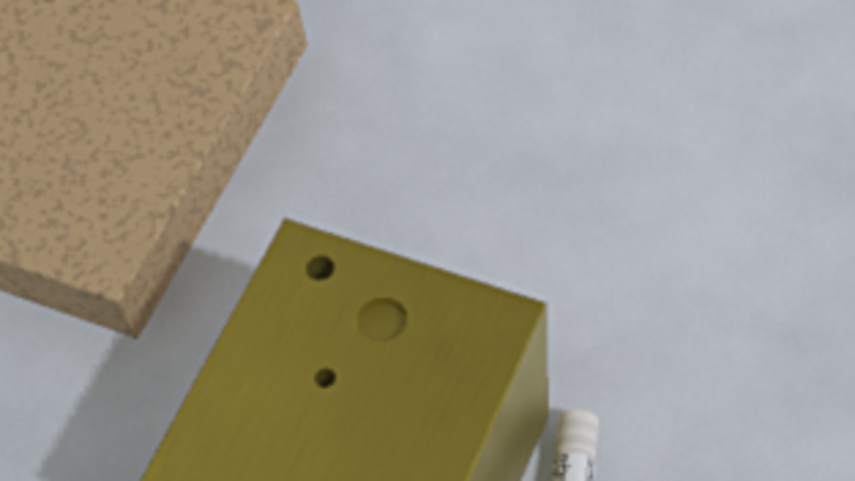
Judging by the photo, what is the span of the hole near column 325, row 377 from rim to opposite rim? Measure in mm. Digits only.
5
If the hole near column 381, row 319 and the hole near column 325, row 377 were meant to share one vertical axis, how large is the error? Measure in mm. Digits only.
18
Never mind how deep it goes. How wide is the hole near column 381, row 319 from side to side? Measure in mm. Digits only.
11
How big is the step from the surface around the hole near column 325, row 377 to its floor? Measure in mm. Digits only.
7
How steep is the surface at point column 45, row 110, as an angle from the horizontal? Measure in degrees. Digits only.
0
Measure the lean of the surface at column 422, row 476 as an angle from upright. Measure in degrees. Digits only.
90
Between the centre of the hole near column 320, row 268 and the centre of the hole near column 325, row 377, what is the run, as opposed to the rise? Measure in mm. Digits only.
27
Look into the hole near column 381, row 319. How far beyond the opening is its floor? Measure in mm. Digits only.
3
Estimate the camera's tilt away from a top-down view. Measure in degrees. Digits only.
33
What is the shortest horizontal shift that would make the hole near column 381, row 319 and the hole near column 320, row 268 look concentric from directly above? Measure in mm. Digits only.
19
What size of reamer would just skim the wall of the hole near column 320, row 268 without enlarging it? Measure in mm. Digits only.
6
